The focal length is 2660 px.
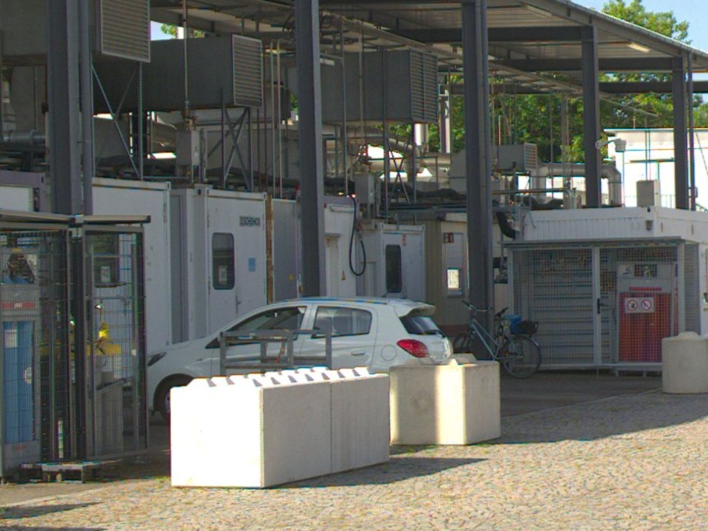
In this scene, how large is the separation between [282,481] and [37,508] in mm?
2365

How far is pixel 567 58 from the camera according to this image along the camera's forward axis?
60578 mm

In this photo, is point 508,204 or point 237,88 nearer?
point 237,88

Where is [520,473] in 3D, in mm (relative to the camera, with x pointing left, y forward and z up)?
(-1444, 23027, -1787)

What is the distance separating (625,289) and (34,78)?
38.1ft

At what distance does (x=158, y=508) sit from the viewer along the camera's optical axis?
1973 cm

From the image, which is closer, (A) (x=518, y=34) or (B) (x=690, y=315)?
(B) (x=690, y=315)

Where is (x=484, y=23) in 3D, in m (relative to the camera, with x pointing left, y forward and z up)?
(-2.69, 55.11, 4.98)

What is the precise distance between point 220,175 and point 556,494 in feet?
63.2

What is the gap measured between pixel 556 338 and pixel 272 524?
25.8 meters

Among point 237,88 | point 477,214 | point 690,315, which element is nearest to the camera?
point 237,88

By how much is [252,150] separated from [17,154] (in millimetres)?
13188

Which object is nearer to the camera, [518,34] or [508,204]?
[508,204]

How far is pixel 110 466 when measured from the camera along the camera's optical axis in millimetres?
22441

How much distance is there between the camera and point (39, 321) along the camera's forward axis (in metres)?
22.7

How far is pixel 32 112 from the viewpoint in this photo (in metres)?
37.5

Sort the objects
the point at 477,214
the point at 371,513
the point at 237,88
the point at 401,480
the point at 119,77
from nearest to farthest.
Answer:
the point at 371,513 < the point at 401,480 < the point at 119,77 < the point at 237,88 < the point at 477,214

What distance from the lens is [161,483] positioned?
2228 centimetres

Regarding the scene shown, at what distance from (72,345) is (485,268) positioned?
26802 mm

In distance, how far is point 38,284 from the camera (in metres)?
22.6

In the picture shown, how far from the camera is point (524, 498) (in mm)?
20502

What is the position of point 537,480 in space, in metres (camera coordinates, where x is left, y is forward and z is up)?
(-1.53, 22.10, -1.78)

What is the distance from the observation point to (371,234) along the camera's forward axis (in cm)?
4457
